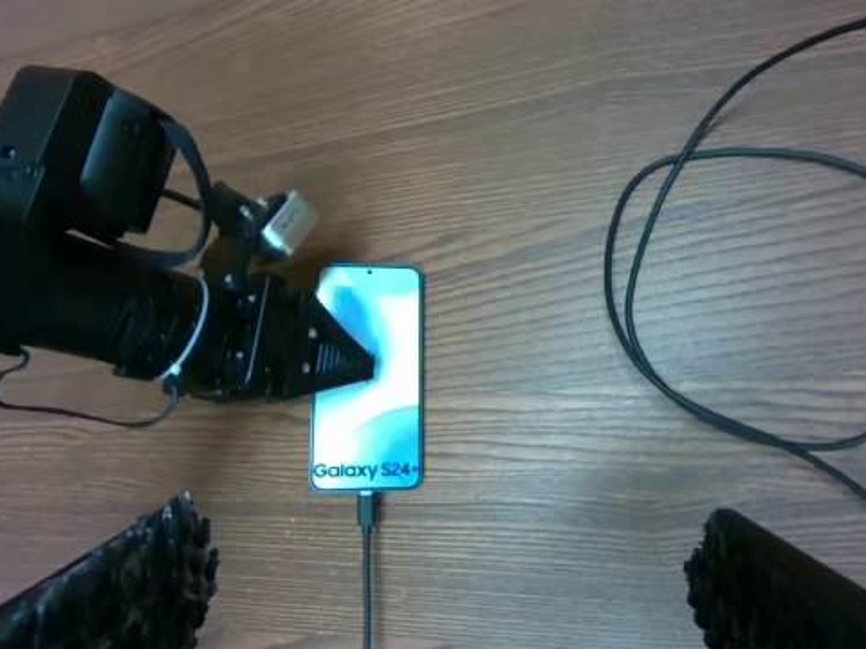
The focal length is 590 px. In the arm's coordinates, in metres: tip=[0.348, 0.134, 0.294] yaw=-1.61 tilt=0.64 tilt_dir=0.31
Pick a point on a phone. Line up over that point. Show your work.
Phone: pixel (365, 413)
Spot straight below the gripper: (579, 451)
Gap right in the image ≈ -0.148 m
Gap up in the image ≈ 0.023 m
Image right, in the arm's axes = (cos(yaw), sin(yaw)) = (cos(-1.61), sin(-1.61)) = (-0.039, -0.999)
Image up, in the arm's axes = (-sin(yaw), cos(yaw)) = (0.999, -0.039)
Move = gap right × image right + gap up × image up = -0.148 × (-0.039, -0.999) + 0.023 × (0.999, -0.039) = (0.029, 0.147) m
Goal = tip + move = (0.348, 0.134) + (0.029, 0.147) = (0.377, 0.281) m
Distance to move = √(0.029² + 0.147²) = 0.150 m
Lined up before the move (within 0.02 m)? 0.150 ≥ 0.02, so no
